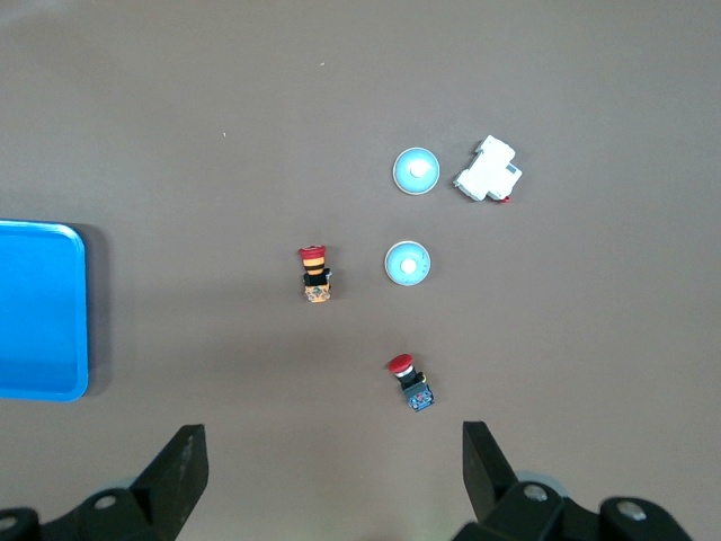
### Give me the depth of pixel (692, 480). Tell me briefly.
Approximately 26.1 inches.

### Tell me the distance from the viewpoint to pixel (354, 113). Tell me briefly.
Looks like 23.7 inches.

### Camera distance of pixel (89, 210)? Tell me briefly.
About 24.8 inches.

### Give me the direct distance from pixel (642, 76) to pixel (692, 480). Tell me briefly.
Straight line: 23.8 inches.

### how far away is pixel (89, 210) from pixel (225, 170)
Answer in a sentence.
The distance is about 8.3 inches.

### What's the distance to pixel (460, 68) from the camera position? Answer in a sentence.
That's 23.2 inches.

